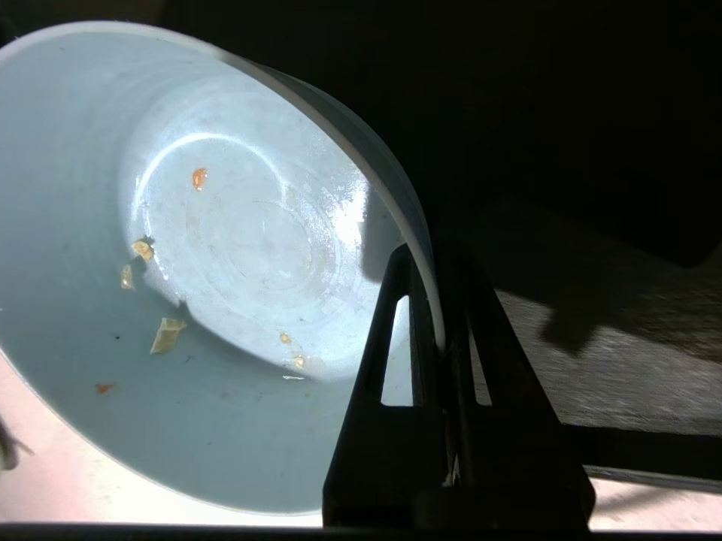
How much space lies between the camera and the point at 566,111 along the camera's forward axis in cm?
13.7

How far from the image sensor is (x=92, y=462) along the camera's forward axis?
15.55 inches

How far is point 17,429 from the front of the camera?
1.455 ft

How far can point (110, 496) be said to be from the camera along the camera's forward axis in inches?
15.97

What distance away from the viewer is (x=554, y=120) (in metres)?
0.139

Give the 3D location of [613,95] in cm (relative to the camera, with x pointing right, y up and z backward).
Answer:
(7.0, 4.9, -13.0)

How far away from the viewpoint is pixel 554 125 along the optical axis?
0.457 feet

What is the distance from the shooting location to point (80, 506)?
1.509ft

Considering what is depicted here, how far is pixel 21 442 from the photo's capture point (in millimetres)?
455

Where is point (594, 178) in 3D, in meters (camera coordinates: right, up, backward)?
(0.071, 0.028, -0.142)

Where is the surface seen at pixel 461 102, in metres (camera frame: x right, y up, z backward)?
(0.030, 0.051, -0.144)

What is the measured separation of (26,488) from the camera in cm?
51.8
